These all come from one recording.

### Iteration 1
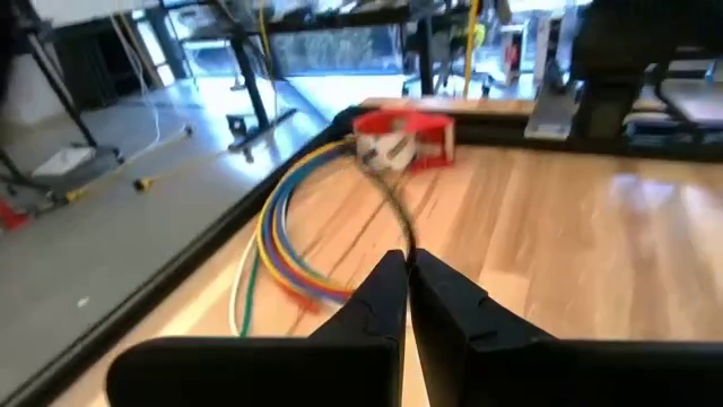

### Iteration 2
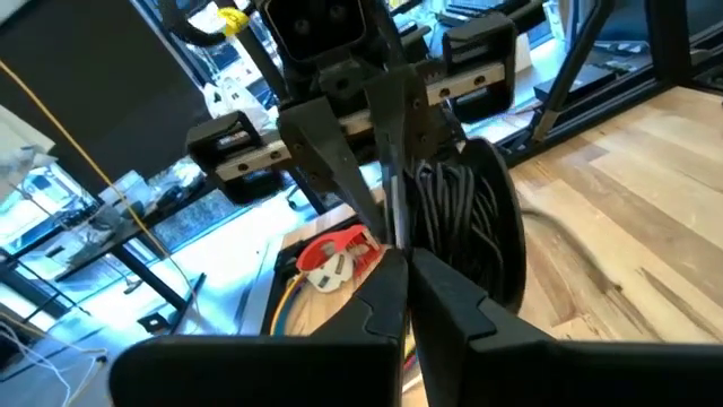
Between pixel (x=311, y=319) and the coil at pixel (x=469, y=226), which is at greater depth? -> Pixel (x=311, y=319)
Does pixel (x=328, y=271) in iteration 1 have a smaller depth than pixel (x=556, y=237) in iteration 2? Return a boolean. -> True
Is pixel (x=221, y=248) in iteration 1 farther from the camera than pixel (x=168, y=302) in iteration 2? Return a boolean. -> False
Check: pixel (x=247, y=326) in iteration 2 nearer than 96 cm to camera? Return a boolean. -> False
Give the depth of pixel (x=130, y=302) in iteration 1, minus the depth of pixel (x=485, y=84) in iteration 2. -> 12.6 cm
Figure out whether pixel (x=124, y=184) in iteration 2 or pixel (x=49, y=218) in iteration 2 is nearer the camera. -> Pixel (x=124, y=184) in iteration 2
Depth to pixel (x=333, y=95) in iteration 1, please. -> 326.8 cm
